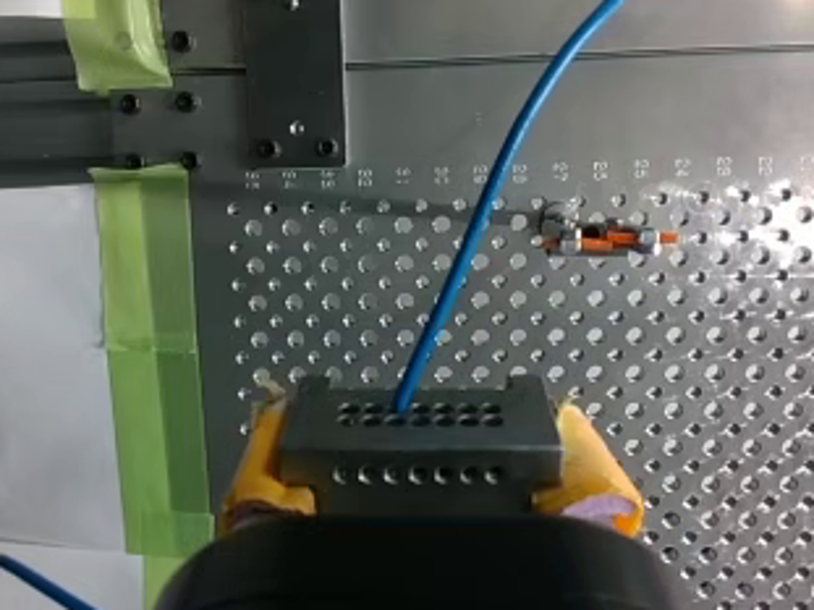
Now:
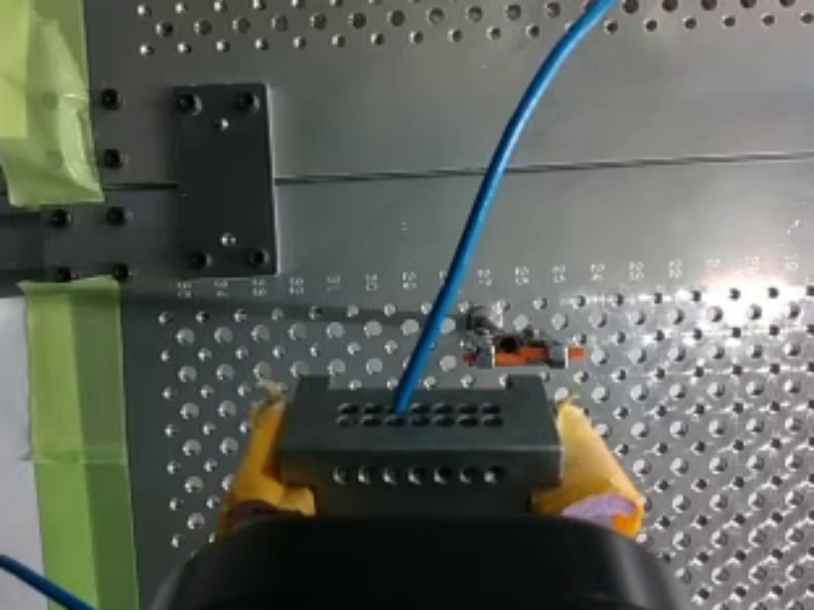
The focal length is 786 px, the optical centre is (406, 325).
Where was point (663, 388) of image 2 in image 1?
[743, 292]
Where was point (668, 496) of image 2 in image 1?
[741, 402]
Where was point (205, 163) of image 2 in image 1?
[274, 47]
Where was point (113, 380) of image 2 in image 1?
[183, 270]
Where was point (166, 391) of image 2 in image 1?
[234, 282]
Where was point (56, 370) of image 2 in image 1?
[127, 258]
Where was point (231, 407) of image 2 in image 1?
[298, 300]
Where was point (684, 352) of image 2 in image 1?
[768, 254]
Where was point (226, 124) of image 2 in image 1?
[296, 4]
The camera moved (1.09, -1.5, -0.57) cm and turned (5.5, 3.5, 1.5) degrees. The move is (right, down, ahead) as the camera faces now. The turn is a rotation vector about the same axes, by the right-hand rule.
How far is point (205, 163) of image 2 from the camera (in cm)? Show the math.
In image 1: (274, 47)
Lens distortion: small
With the camera's turn undone = (274, 47) rotated by (-5.5, -3.5, -1.5) degrees = (222, 131)
Parallax in y = 131 − 163 = -32 px
Pixels from centre = 131 − 325 = -194 px
Depth = (focal length × move down − pixels from centre × move ahead) / parallax = (786 × (-1.5) − (-194) × (-0.57)) / (-32) = (-1179 − 110.58) / (-32) = -1289.58 / (-32) = 40.3 cm
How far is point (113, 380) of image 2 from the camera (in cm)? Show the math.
In image 1: (183, 270)
Lens distortion: small
With the camera's turn undone = (183, 270) rotated by (-5.5, -3.5, -1.5) degrees = (130, 352)
Parallax in y = 352 − 380 = -28 px
Pixels from centre = 352 − 325 = 27 px
Depth = (focal length × move down − pixels from centre × move ahead) / parallax = (786 × (-1.5) − 27 × (-0.57)) / (-28) = (-1179 − (-15.39)) / (-28) = -1163.61 / (-28) = 41.6 cm
